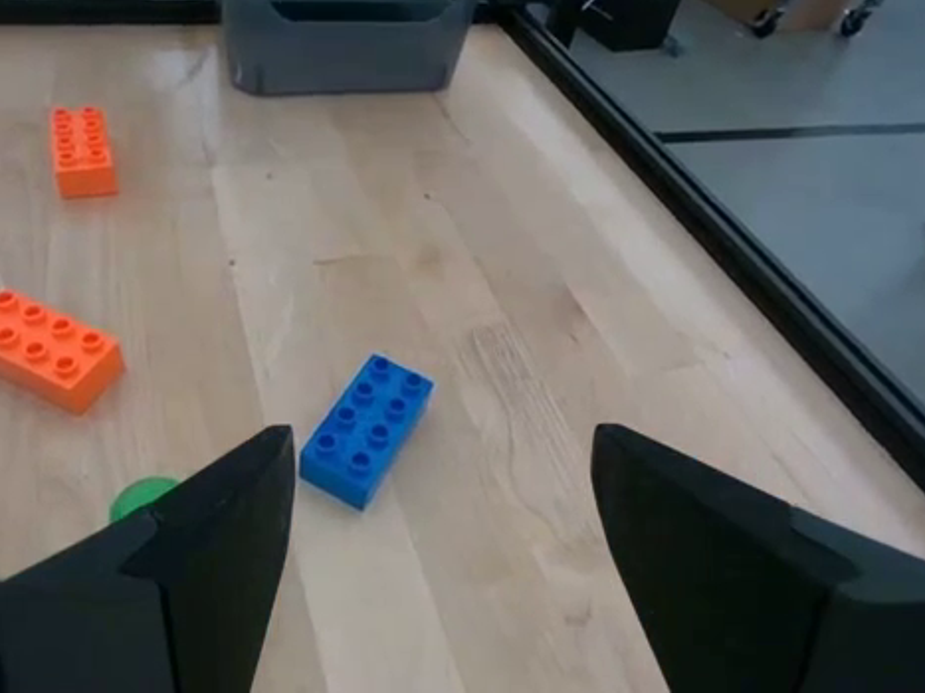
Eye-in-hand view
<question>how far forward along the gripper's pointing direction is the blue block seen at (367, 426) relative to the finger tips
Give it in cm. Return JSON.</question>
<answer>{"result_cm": 14.1}</answer>
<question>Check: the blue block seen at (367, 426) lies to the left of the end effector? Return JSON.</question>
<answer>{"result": true}</answer>
